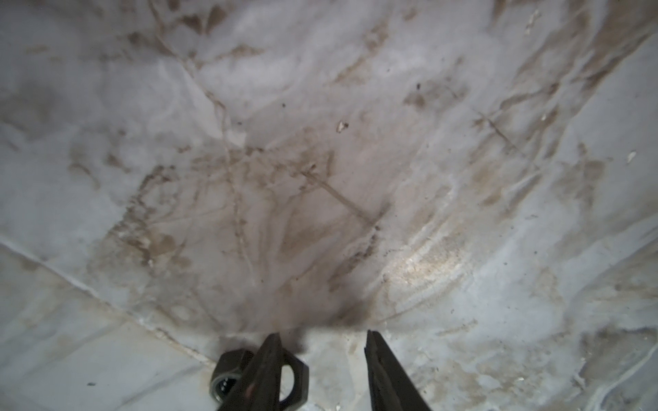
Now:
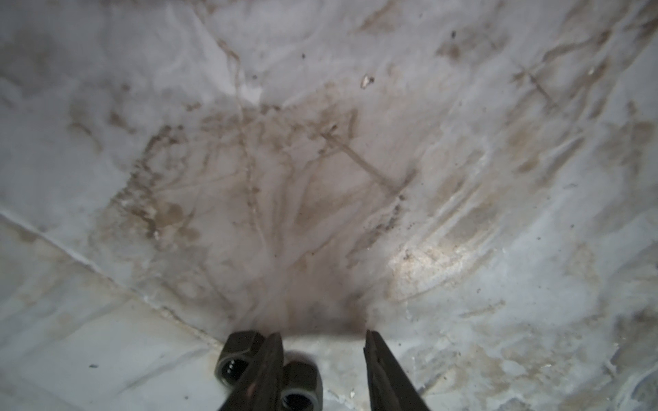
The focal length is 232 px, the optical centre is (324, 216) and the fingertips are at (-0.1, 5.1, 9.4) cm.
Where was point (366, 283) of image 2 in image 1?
[348, 305]
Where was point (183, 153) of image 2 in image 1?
[175, 190]
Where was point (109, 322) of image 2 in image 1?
[106, 342]
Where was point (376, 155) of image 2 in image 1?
[352, 191]
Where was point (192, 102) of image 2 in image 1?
[182, 145]
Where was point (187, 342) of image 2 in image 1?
[181, 361]
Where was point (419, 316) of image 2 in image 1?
[398, 335]
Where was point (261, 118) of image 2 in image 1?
[246, 159]
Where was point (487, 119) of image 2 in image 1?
[452, 158]
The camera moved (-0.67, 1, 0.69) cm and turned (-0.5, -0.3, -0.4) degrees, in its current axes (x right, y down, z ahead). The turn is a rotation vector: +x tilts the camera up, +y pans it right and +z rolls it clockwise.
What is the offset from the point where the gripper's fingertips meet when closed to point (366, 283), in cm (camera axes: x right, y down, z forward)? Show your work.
Same point in image 1: (348, 305)
Lens distortion: small, but non-square pixels can throw off triangulation
Estimated depth: about 9.4 cm
Right of the camera: about 1.7 cm
Down from the camera: about 2.5 cm
From the fingertips = (right, down, depth) - fingertips = (1.7, 2.5, 9.4) - (-0.1, 5.1, 9.4) = (1.8, -2.6, 0.0) cm
If I closed now, would that point be between the fingertips? no
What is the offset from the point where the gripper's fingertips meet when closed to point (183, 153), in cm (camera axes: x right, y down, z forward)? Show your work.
Same point in image 1: (175, 190)
Lens distortion: small
Without the rotation = (175, 190) rotated by (0.5, 0.3, 0.4) degrees = (177, 187)
Shift in y = 187 - 153 = 34 px
Pixels from centre = 187 - 216 = -29 px
Depth = (focal length * move down - pixels from centre * move ahead) / shift = (232 * 1 - (-29) * 0.69) / 34 = (232 - (-20.01)) / 34 = 252.01 / 34 = 7.4 cm
Right of the camera = (x - centre x) * depth / focal length = (183 - 324) * 7.4 / 232 = -4.5 cm
Down from the camera = (y - centre y) * depth / focal length = (153 - 216) * 7.4 / 232 = -2.0 cm
From the fingertips = (right, down, depth) - fingertips = (-4.5, -2.0, 7.4) - (-0.1, 5.1, 9.4) = (-4.4, -7.1, -2.0) cm
If I closed now, would that point be between the fingertips? no
